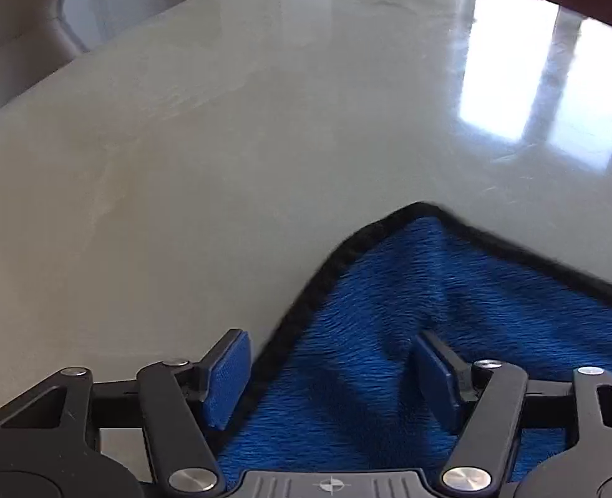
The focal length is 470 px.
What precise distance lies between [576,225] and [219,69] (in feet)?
0.80

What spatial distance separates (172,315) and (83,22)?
1090 millimetres

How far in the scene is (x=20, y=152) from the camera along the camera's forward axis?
0.26 meters

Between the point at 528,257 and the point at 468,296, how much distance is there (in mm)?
37

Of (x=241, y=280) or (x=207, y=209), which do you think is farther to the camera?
(x=207, y=209)

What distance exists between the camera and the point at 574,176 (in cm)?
22.0

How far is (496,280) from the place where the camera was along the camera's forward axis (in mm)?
181

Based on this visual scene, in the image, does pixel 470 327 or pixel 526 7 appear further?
pixel 526 7

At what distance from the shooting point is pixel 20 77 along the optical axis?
2.356 ft

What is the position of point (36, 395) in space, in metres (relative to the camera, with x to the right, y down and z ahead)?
(-0.055, 0.030, 0.081)

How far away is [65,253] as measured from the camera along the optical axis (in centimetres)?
20.3

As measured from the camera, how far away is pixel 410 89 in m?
0.28

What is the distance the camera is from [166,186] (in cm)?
22.7

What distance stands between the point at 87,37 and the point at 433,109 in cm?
105.4

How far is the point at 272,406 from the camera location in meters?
0.15

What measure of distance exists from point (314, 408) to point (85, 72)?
307 mm

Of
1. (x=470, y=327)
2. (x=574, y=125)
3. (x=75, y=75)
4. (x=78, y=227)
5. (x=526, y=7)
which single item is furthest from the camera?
(x=526, y=7)

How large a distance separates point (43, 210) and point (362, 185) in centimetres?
16.7

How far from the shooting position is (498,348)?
15.9 centimetres

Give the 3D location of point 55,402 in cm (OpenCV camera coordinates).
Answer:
(-5.2, 3.2, 8.3)

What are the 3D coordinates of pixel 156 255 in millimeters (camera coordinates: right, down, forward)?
(-66, 3, 199)

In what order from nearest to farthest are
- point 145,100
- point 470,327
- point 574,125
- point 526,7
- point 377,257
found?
point 470,327
point 377,257
point 574,125
point 145,100
point 526,7

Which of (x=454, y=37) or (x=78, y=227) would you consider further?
(x=454, y=37)
